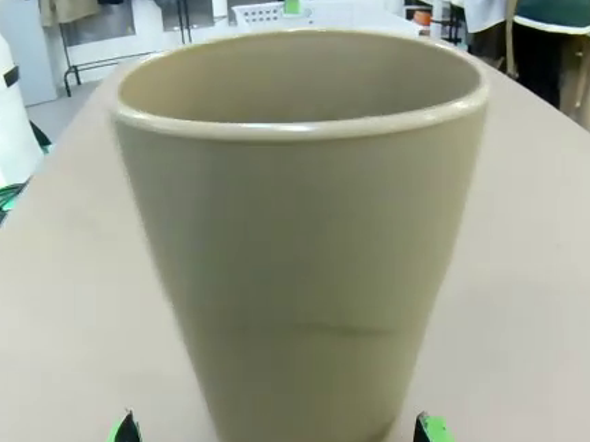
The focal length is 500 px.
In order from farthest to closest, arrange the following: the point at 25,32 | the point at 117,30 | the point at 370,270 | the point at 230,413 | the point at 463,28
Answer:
the point at 117,30, the point at 25,32, the point at 463,28, the point at 230,413, the point at 370,270

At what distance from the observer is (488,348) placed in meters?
0.24

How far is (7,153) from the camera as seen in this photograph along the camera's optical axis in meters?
0.68

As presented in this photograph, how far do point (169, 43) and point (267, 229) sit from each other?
412.1cm

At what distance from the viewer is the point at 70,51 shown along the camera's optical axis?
365.7 cm

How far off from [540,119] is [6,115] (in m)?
0.73

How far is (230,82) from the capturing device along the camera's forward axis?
0.476 feet

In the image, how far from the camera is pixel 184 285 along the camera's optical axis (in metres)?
0.10

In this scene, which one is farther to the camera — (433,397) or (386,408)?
(433,397)

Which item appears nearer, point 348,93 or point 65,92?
point 348,93

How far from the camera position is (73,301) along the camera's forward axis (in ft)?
0.92

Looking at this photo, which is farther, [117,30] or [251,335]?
[117,30]

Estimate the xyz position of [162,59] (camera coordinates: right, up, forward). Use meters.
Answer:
(-0.035, 0.044, 0.126)

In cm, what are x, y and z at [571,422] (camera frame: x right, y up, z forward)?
(13.2, -9.1, 19.6)

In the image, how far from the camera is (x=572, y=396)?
8.20 inches

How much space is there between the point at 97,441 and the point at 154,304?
0.10 meters

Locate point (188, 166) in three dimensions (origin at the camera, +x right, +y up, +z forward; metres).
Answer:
(-0.018, 0.009, 0.081)

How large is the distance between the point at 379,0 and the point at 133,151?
420.5 cm

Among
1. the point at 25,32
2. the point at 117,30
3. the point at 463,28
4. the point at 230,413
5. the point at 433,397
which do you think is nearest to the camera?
the point at 230,413

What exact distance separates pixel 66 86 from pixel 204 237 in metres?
4.19

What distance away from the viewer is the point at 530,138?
47.0 cm

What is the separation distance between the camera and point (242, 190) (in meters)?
0.08

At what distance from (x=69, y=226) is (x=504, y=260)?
316mm
